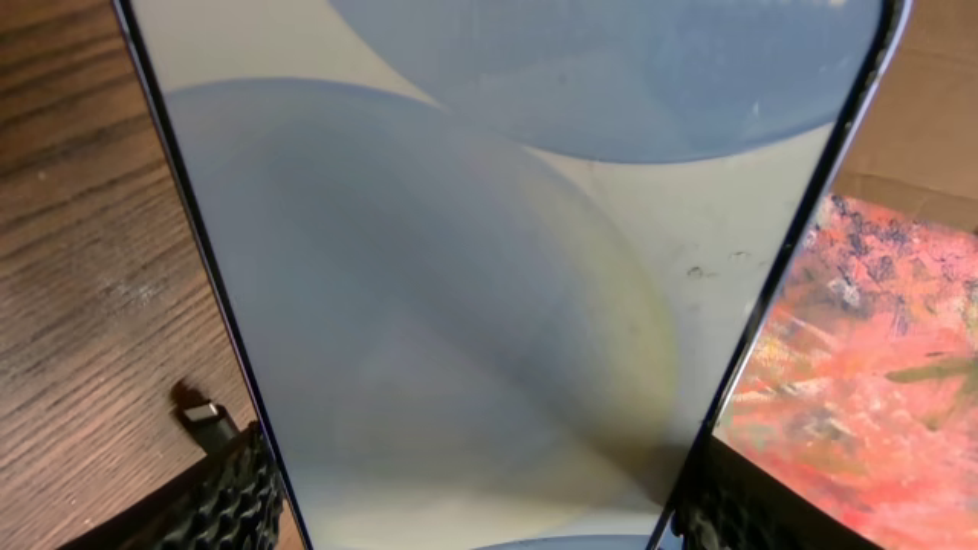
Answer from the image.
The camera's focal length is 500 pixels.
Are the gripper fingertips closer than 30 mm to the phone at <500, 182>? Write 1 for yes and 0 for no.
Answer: 0
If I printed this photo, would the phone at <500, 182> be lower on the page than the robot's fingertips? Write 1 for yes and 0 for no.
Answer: 0
